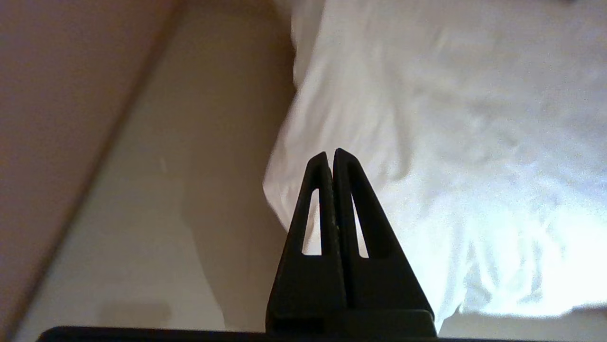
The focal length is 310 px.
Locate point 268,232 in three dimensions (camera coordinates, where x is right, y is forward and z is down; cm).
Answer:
(-12.8, 103.7, 18.9)

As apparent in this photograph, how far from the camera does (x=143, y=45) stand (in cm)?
131.8

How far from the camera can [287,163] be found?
57.9 cm

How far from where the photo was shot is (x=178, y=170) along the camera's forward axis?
3.628 ft

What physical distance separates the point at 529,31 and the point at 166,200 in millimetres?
1421

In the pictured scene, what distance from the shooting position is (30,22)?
687mm

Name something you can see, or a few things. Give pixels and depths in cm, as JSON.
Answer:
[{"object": "duvet", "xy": [450, 143], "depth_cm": 58.5}]

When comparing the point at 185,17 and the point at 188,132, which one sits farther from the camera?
the point at 185,17

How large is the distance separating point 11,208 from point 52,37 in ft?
1.41

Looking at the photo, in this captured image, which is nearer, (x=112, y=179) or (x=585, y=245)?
(x=585, y=245)

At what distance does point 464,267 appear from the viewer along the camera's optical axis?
22.24 inches

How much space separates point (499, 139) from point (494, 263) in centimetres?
25.0

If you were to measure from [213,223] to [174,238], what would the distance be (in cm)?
12.5

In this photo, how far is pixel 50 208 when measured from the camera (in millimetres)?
815

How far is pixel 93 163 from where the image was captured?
101.5 cm

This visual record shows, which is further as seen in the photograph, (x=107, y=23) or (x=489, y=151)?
(x=107, y=23)

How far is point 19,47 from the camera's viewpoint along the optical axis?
2.165 ft

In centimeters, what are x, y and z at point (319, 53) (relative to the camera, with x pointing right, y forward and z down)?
(2.9, 64.7, -25.9)
